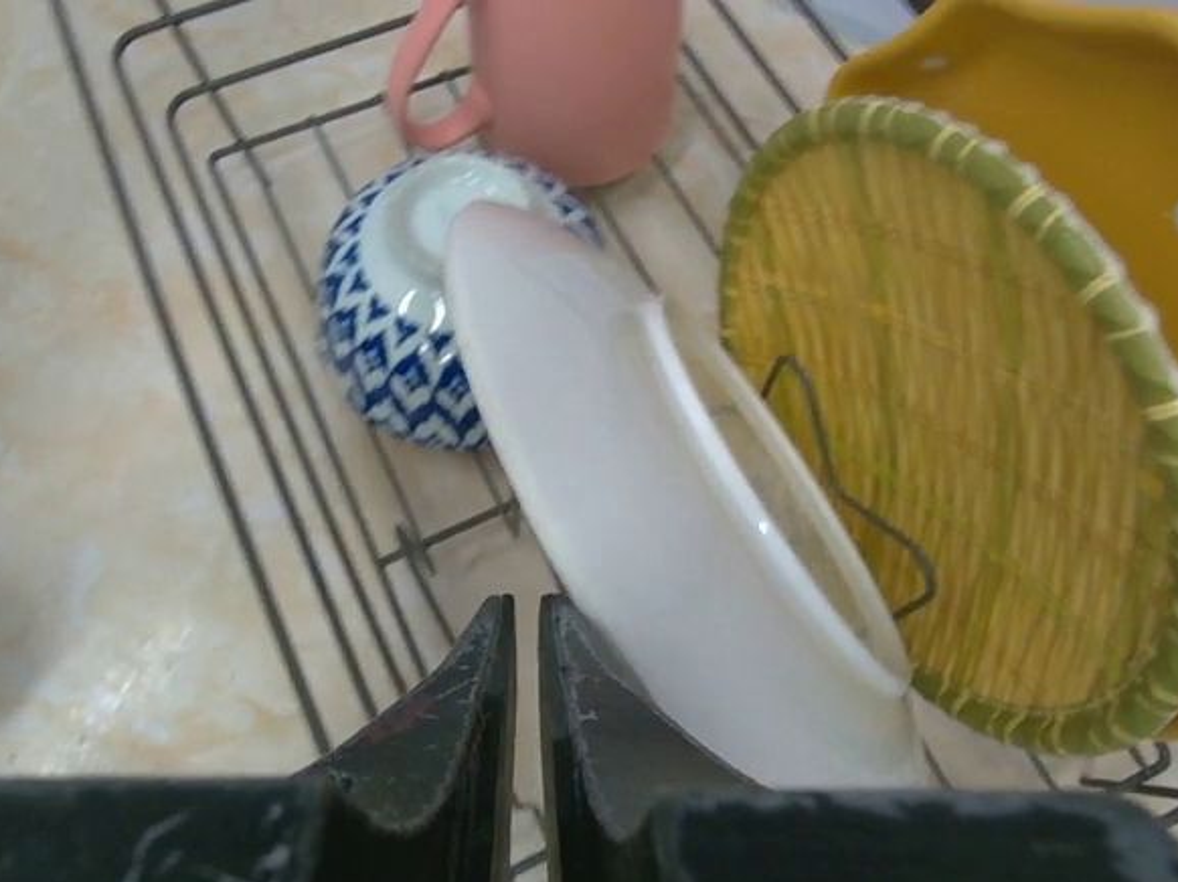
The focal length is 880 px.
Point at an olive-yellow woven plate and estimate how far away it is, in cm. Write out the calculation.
Pixel: (919, 272)
Opposite edges: (819, 107), (1160, 727)
Span in the image = sqrt((1160 - 819)^2 + (727 - 107)^2) = 708 px
Real span: about 15.7 cm
Depth = focal length * real span / span in the image = 880 * 15.7 / 708 = 19.5 cm
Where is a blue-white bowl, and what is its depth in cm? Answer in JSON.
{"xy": [389, 348], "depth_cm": 28.5}
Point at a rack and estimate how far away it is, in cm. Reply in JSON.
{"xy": [399, 526], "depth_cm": 32.8}
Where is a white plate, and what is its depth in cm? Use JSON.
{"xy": [705, 557], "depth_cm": 15.7}
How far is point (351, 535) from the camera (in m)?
0.328
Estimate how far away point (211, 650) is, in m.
0.313
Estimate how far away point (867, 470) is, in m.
0.266
